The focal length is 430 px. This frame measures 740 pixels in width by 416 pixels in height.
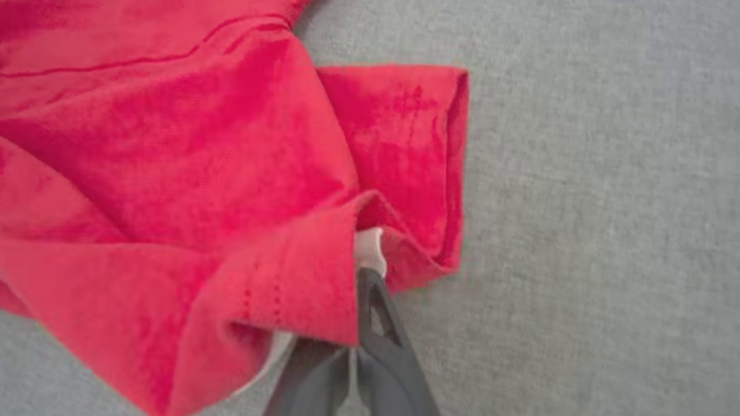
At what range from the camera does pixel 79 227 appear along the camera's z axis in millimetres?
143

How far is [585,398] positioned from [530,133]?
8.3 cm

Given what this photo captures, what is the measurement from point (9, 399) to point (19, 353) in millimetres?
17

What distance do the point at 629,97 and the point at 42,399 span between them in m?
0.229

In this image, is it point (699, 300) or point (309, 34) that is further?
point (309, 34)

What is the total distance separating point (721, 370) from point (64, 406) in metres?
0.204

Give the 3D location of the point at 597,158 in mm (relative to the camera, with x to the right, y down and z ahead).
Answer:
(73, -16, 137)

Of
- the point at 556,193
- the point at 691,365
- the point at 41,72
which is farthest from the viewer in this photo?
the point at 41,72

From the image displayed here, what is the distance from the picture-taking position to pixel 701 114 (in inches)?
5.45

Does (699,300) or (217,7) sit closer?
(699,300)

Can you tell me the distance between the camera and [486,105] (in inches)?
5.98

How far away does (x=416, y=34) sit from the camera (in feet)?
0.563

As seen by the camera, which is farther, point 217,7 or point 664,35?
point 217,7

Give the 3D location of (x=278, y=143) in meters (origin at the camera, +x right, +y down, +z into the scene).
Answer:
(-0.032, -0.022, 0.148)

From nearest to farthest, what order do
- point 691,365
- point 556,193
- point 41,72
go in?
point 691,365 → point 556,193 → point 41,72

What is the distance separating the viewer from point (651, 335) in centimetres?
11.4

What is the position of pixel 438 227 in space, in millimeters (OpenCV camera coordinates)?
(21, 6, 130)

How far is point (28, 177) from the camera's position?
15.4 cm

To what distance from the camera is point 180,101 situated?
160 millimetres

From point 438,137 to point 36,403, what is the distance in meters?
0.167

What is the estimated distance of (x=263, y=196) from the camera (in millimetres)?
144

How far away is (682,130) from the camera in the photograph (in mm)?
137

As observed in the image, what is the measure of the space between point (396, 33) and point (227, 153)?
0.081 m
